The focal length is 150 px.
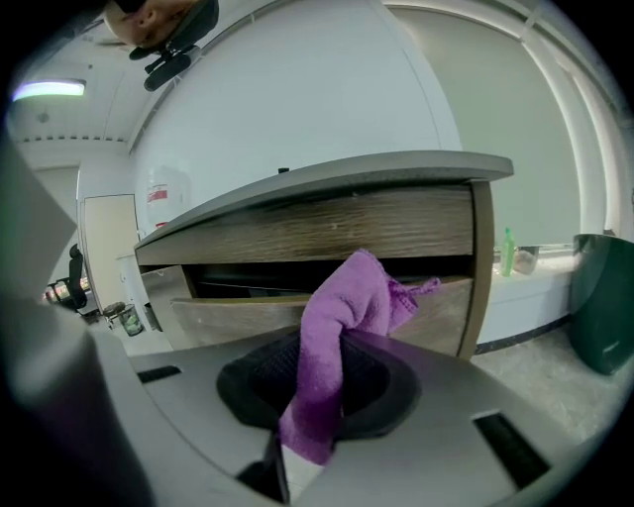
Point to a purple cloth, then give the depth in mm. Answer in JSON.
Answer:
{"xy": [342, 322], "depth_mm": 90}

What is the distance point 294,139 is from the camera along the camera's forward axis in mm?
551

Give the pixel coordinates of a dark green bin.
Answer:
[599,302]

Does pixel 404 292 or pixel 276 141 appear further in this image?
pixel 276 141

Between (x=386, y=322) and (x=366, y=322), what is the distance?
0.016m

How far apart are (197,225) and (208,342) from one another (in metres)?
0.159

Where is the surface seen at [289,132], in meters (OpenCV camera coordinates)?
(-0.128, -0.544, 0.549)

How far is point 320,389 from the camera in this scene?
0.247 feet

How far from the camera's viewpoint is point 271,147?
0.588 m

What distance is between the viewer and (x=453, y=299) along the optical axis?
95 millimetres

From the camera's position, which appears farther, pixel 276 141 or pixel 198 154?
pixel 198 154

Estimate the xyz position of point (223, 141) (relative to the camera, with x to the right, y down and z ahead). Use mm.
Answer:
(-555, -663, 661)

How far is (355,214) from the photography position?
0.346 ft

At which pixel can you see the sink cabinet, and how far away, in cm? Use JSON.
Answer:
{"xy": [327, 233], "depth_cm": 11.5}

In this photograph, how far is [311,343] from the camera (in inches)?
3.25

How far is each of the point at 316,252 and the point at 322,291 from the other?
1.40 inches

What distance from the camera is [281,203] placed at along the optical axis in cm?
11.8

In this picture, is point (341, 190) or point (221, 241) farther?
point (221, 241)

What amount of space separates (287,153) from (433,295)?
707 mm

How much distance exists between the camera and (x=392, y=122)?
0.427 meters
